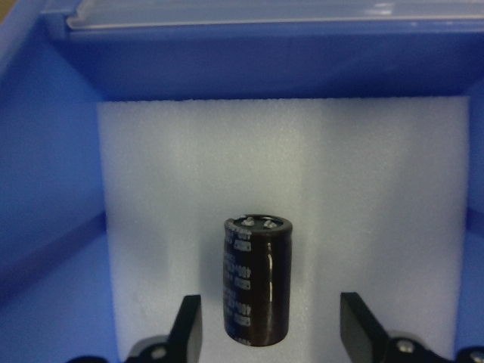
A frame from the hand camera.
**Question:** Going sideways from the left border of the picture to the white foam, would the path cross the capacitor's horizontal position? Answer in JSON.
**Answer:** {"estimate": "yes"}

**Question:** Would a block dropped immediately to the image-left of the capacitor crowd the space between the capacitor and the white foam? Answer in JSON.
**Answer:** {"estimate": "no"}

